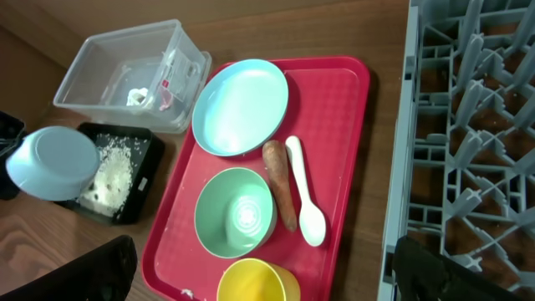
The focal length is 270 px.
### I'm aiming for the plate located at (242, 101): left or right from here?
That's left.

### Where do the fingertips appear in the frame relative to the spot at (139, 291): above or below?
The fingertips appear above the spot at (139, 291) in the frame.

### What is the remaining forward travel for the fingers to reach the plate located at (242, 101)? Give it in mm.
I'd say 399 millimeters.

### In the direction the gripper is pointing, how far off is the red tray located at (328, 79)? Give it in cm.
Around 35.9 centimeters forward.

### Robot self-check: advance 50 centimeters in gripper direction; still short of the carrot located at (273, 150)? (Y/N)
N

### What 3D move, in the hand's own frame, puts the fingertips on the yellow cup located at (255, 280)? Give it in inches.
Move 0.5 inches to the left, 8.1 inches down and 6.2 inches forward.

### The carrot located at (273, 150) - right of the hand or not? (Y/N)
Y

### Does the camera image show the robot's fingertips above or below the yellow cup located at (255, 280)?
The robot's fingertips appear above the yellow cup located at (255, 280) in the camera image.

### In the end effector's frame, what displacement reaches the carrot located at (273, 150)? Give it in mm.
In the end effector's own frame, reaching the carrot located at (273, 150) takes a move of 11 millimeters to the right, 87 millimeters down and 275 millimeters forward.

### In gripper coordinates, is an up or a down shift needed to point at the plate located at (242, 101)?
In gripper coordinates, the vertical direction toward the plate located at (242, 101) is down.

